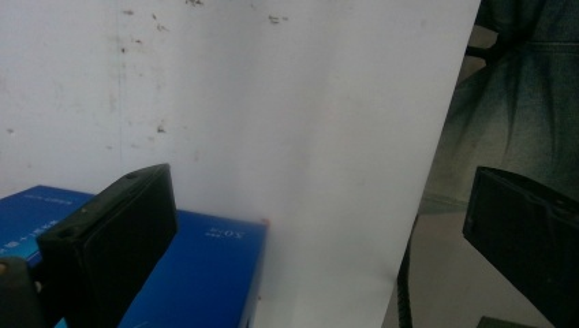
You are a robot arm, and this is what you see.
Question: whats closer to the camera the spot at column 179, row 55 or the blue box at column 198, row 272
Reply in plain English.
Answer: The blue box at column 198, row 272 is closest.

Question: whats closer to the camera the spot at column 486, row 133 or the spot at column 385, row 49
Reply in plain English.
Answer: The spot at column 385, row 49 is closest.

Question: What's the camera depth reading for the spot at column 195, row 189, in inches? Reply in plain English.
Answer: I'd estimate 11.7 in.

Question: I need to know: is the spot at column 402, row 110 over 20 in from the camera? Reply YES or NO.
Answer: NO

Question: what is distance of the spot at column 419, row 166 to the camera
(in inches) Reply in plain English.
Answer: Depth: 10.9 in.

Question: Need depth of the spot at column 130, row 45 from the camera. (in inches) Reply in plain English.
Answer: Looks like 10.3 in.

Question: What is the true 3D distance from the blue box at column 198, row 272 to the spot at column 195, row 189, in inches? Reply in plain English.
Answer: They're about 3.8 in apart.

